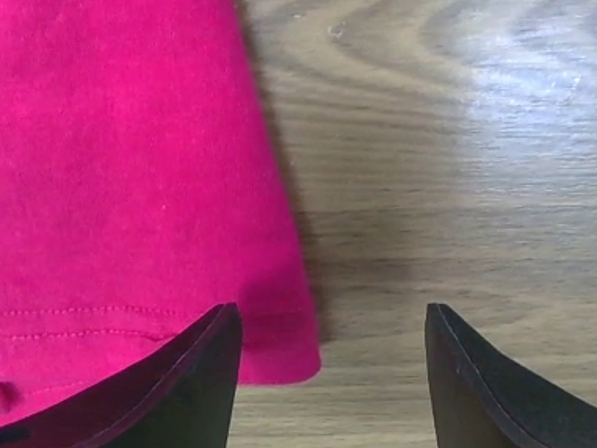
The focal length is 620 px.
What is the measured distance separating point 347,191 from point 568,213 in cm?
5.6

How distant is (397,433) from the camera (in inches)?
7.46

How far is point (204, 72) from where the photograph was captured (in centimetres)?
14.3

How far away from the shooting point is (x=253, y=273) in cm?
16.4

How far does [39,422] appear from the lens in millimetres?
85

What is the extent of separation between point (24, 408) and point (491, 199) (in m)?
0.147

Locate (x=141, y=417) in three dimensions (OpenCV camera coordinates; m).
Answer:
(-0.021, 0.027, 0.086)

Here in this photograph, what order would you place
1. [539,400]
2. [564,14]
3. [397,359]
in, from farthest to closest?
1. [397,359]
2. [564,14]
3. [539,400]

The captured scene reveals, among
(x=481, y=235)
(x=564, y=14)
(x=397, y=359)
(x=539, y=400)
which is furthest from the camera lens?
(x=397, y=359)

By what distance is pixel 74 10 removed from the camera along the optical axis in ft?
0.456

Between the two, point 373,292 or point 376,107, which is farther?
point 373,292

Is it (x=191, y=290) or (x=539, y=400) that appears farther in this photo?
(x=191, y=290)

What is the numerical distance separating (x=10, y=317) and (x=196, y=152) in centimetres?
7.3

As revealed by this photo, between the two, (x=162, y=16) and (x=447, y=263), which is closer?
(x=162, y=16)

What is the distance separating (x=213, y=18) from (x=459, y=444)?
0.101 meters

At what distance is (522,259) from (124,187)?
103 mm

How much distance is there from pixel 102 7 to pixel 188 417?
0.089m

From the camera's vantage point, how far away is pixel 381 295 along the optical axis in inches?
6.58

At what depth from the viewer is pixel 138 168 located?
0.154 metres

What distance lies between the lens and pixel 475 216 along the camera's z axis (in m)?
0.154

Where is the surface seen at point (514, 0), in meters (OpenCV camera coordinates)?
(0.047, -0.048, 0.130)

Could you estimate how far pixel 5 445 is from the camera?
0.073 m

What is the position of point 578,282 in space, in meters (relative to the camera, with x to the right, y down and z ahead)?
(0.076, 0.016, 0.160)
